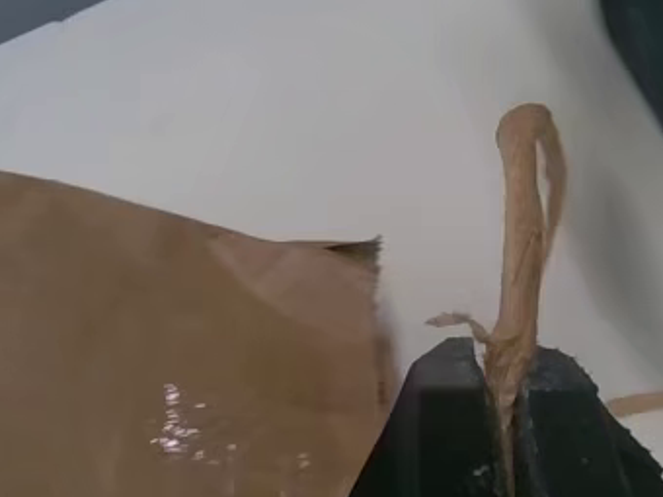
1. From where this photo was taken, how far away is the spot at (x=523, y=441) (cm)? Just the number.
6.9
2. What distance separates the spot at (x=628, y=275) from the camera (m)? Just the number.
0.180
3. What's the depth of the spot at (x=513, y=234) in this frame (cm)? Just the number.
9.8
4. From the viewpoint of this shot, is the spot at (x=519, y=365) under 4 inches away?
Yes.
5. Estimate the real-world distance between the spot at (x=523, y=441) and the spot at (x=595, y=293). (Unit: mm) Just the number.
119
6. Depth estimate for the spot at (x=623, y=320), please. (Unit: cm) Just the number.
17.2
